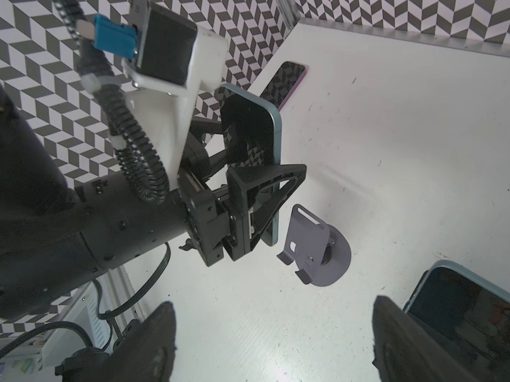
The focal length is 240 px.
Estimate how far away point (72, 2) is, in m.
0.11
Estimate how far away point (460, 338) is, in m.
0.17
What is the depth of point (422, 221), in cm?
32.2
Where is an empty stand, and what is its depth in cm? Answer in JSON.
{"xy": [305, 239], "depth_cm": 30.2}
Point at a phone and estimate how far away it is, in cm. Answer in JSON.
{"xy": [273, 138], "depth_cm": 16.4}
